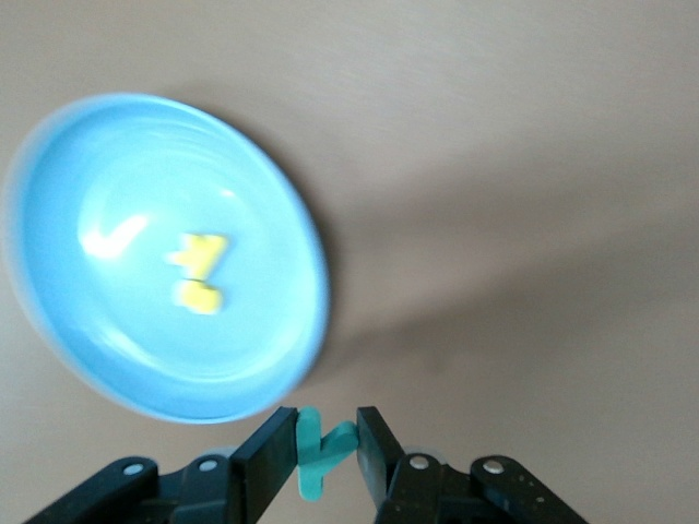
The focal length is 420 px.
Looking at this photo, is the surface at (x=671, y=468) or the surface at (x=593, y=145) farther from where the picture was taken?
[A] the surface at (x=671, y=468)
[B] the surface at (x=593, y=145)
A

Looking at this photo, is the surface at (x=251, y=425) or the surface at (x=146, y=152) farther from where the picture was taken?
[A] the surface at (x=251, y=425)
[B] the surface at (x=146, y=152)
A

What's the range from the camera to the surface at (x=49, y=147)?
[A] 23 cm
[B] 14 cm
A

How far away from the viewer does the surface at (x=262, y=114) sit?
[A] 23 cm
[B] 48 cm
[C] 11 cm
A

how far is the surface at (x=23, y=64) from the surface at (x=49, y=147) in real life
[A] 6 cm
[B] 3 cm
A

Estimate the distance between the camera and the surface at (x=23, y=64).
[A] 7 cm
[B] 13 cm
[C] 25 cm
C

